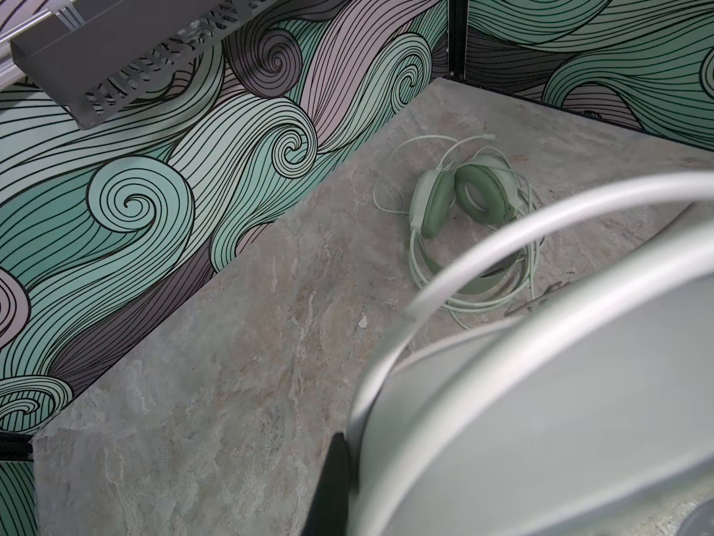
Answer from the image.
<question>the depth at the spot at pixel [244, 64]?
A: 500 mm B: 263 mm C: 139 mm D: 73 mm</question>
<answer>A</answer>
<question>If you measured from the camera, would the spot at pixel [248, 315] or the spot at pixel [6, 91] be closer?
A: the spot at pixel [6, 91] B: the spot at pixel [248, 315]</question>
<answer>A</answer>
<question>How far from the camera would you say the spot at pixel [273, 272] is?
A: 417 mm B: 586 mm C: 1160 mm D: 825 mm</question>
<answer>B</answer>
